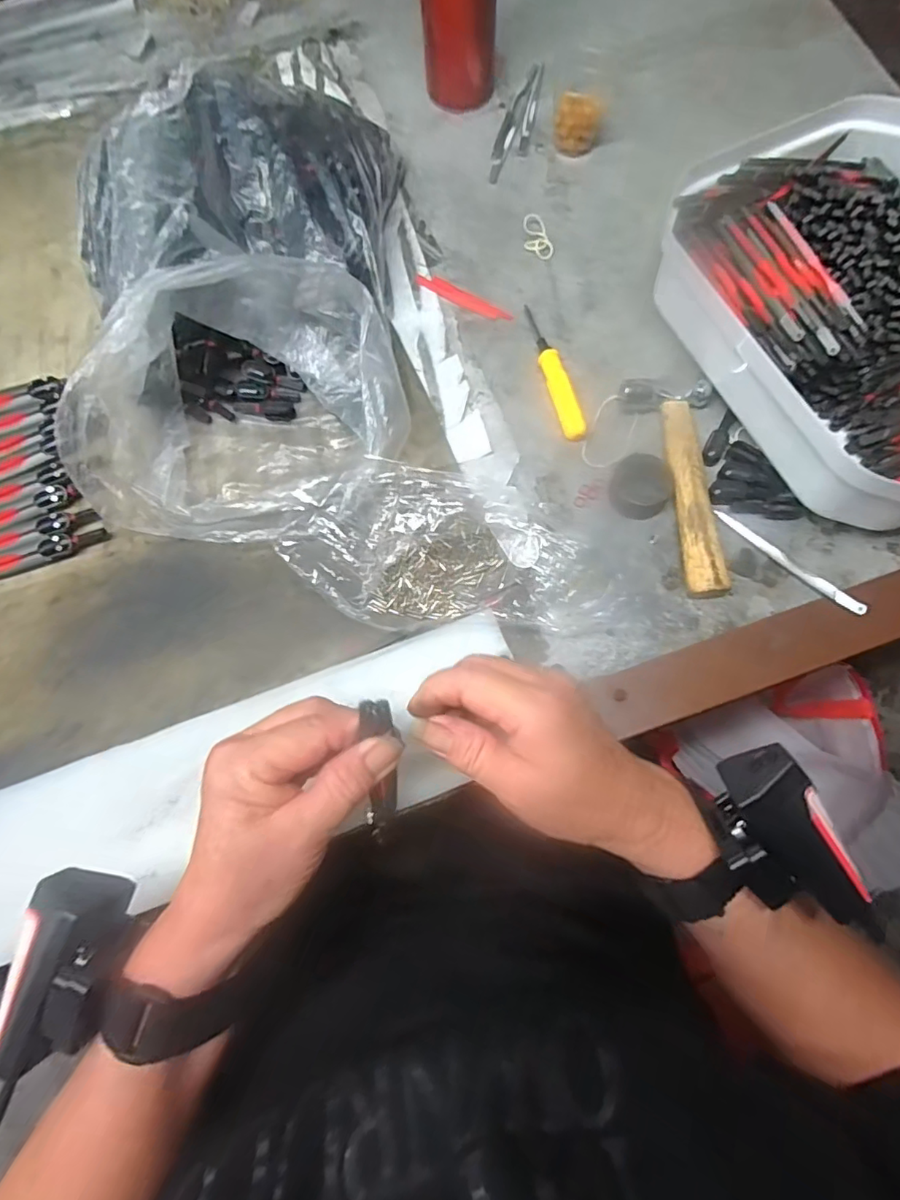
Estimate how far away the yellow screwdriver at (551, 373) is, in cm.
39.8
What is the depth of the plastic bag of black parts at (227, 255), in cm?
36.2
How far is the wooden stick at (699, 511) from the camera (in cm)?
35.9
